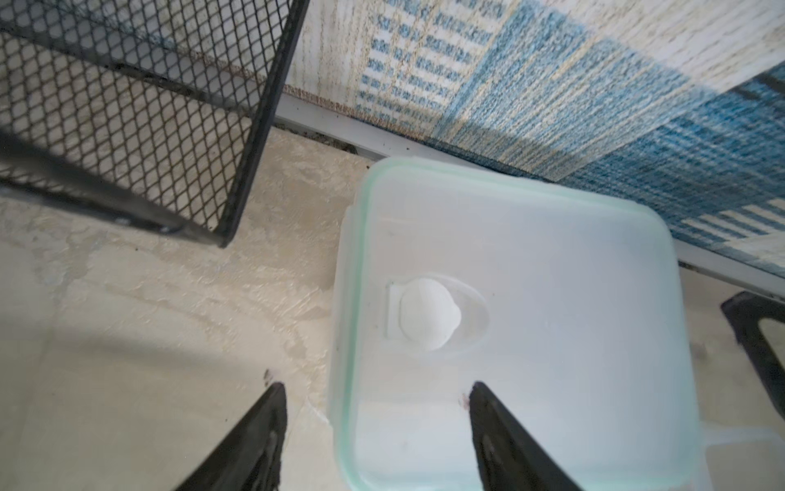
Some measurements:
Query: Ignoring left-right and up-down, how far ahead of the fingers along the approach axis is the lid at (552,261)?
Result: approx. 5.6 cm
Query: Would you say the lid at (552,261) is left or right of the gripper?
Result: right
